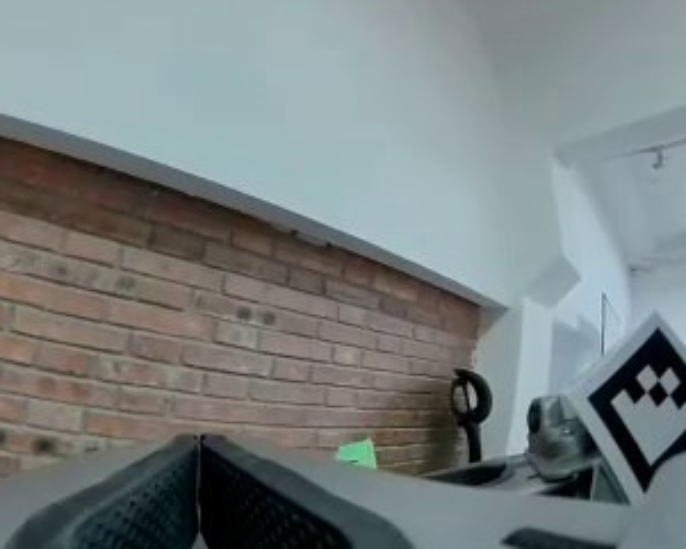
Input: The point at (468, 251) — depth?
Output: 1228 mm.
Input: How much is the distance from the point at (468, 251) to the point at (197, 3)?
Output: 1083 mm.
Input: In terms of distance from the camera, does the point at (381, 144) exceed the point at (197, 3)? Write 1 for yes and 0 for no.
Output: 1
